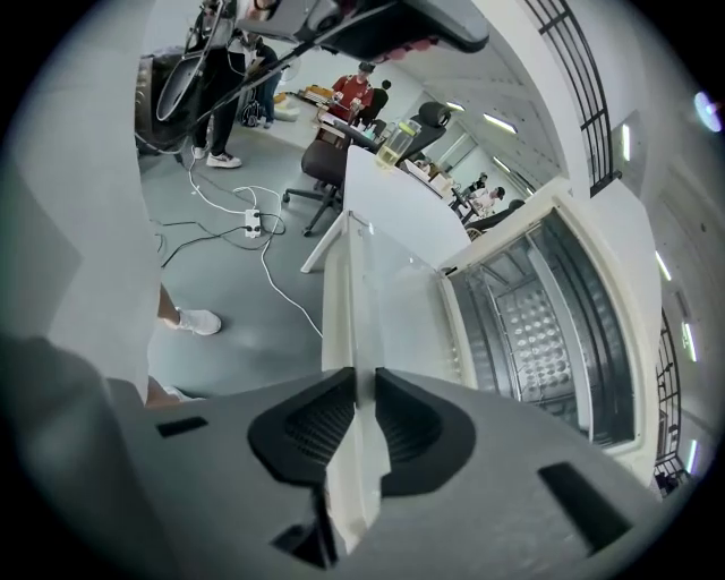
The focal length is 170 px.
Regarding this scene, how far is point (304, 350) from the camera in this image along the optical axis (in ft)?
2.640

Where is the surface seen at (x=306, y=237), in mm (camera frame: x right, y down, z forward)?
(-402, -330, 1127)

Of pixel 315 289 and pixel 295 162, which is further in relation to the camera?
pixel 295 162

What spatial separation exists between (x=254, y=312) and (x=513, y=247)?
0.983 m

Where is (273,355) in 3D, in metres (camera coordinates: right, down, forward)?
(-0.432, 0.336, 0.723)

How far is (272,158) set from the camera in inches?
54.26

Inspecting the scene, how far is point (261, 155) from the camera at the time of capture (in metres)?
1.317

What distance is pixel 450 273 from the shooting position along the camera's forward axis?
298 millimetres

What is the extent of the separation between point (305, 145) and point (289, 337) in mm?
2366

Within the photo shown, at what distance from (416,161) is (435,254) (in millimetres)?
4855

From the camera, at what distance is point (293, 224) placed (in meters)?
1.122

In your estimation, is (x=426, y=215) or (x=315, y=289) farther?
(x=315, y=289)

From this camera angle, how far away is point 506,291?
1.233 feet

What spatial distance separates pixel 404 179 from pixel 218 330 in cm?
101.8

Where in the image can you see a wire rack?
(532,339)

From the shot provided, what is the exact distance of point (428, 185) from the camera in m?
1.985

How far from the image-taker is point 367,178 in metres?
0.401

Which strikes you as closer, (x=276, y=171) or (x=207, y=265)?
(x=207, y=265)
